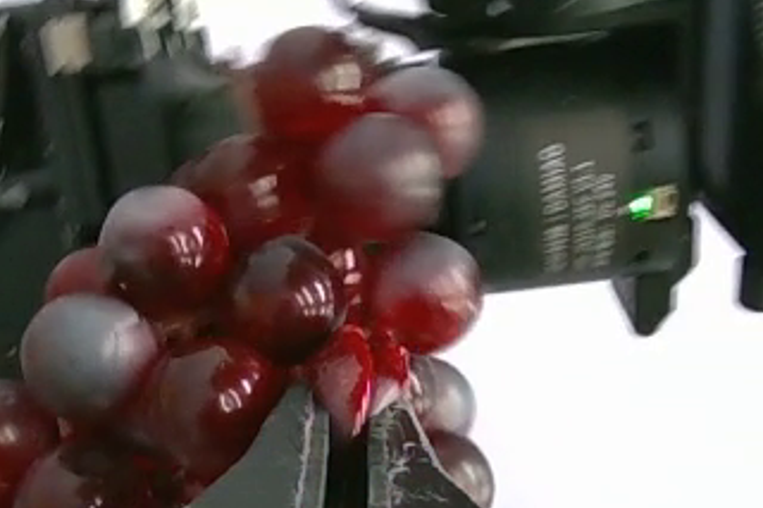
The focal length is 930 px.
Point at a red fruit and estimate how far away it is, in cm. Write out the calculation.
Pixel: (427, 294)
Edge pixels: (382, 258), (470, 324)
Size in the image = √((470 - 382)² + (324 - 258)²) = 110 px
True size ≈ 1.8 cm
Depth = focal length · true size / size in the image = 930 · 1.8 / 110 = 15.2 cm
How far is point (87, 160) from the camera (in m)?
0.188
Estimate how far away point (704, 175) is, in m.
0.202
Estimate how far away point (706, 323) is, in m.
0.673
